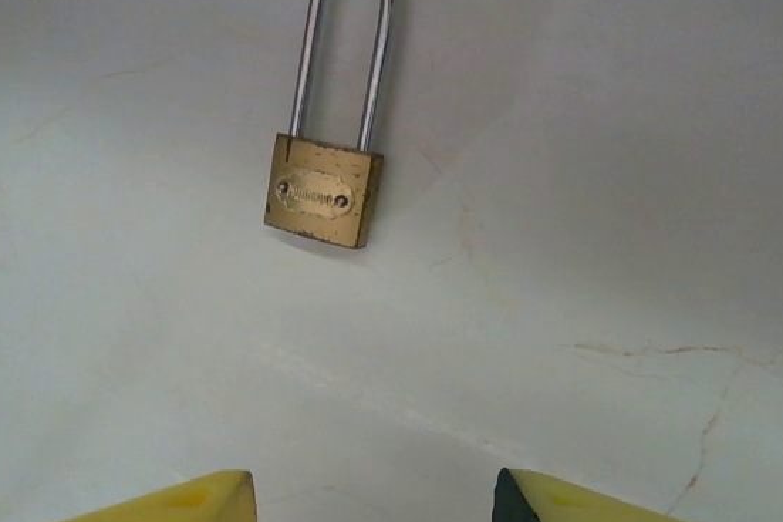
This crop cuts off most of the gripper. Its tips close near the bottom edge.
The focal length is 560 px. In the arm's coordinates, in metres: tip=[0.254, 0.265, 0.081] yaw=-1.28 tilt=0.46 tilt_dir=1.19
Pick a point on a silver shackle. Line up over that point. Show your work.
Silver shackle: pixel (317, 13)
Spot straight below the gripper: (463, 378)
Gap right in the picture ~ -0.042 m
Gap up in the picture ~ 0.098 m
Picture right, in the arm's axes = (cos(yaw), sin(yaw)) = (cos(-1.28), sin(-1.28)) = (0.287, -0.958)
Picture up, in the arm's axes = (-sin(yaw), cos(yaw)) = (0.958, 0.287)
Move = gap right * picture right + gap up * picture up = -0.042 * (0.287, -0.958) + 0.098 * (0.958, 0.287) = (0.082, 0.068) m
New position = tip + move = (0.254, 0.265) + (0.082, 0.068) = (0.336, 0.333) m
Distance to move = sqrt(0.082**2 + 0.068**2) = 0.107 m
Already lined up (within 0.02 m)? 0.107 >= 0.02, so no
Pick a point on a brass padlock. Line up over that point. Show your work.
Brass padlock: pixel (323, 188)
Spot straight below the gripper: (463, 378)
Gap right in the picture ~ -0.036 m
Gap up in the picture ~ 0.051 m
Picture right, in the arm's axes = (cos(yaw), sin(yaw)) = (cos(-1.28), sin(-1.28)) = (0.287, -0.958)
Picture up, in the arm's axes = (-sin(yaw), cos(yaw)) = (0.958, 0.287)
Move = gap right * picture right + gap up * picture up = -0.036 * (0.287, -0.958) + 0.051 * (0.958, 0.287) = (0.039, 0.049) m
New position = tip + move = (0.254, 0.265) + (0.039, 0.049) = (0.293, 0.314) m
Distance to move = sqrt(0.039**2 + 0.049**2) = 0.063 m
Already lined up (within 0.02 m)? 0.063 >= 0.02, so no
